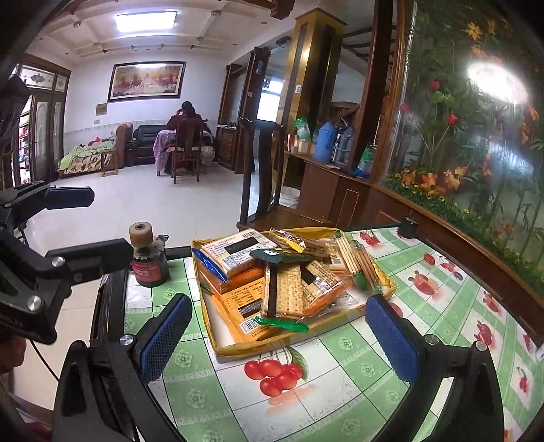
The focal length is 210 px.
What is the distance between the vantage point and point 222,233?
6.050 feet

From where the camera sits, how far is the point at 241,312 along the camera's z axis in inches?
8.82

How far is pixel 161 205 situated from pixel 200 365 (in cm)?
237.6

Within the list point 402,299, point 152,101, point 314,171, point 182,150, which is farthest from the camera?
point 152,101

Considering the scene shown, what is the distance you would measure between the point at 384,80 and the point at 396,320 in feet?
6.278

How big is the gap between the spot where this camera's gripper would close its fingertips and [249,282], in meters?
0.146

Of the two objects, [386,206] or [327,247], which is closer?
[327,247]

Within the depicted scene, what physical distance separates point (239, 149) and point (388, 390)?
3963mm

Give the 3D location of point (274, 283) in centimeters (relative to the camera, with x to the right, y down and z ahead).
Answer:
(-0.3, 5.8, 24.3)

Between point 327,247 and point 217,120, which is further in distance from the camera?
point 217,120

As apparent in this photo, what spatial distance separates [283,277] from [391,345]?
0.186 m

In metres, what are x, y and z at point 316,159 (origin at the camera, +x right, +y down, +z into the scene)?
(0.337, -0.655, 1.730)

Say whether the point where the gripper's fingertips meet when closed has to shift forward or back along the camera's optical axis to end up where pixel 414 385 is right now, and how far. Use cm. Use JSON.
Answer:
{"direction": "back", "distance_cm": 8.4}

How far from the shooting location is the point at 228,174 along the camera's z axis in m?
3.564

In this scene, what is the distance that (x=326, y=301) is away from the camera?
23.8 cm

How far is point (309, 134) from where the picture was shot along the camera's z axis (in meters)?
1.903

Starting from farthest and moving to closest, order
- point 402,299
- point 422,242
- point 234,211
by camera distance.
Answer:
1. point 234,211
2. point 422,242
3. point 402,299

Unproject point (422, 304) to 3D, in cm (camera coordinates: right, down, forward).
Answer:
(28.2, 13.6, 31.8)

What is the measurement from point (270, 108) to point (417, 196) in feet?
14.168

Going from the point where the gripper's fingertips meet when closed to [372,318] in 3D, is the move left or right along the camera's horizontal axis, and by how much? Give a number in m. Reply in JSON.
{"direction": "right", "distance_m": 0.049}

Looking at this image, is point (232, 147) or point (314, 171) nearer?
point (314, 171)

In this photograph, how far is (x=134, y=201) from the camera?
84.10 inches

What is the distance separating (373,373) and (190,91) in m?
5.379

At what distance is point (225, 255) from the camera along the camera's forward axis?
256mm

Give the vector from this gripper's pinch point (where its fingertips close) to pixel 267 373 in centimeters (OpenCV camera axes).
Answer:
(-1.2, 11.4, 6.1)

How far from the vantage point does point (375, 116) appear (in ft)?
4.487

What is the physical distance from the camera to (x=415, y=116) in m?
1.035
